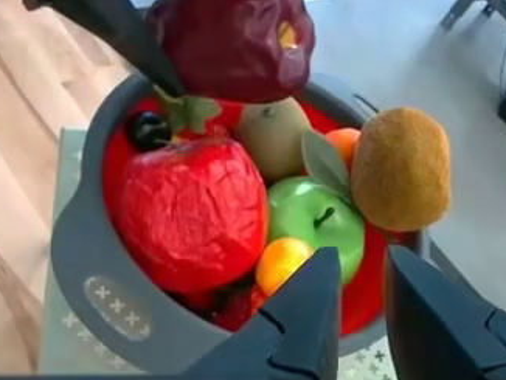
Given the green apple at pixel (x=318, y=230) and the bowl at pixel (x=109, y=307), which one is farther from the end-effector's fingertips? the green apple
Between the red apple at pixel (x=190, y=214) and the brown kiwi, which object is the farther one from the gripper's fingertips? the brown kiwi
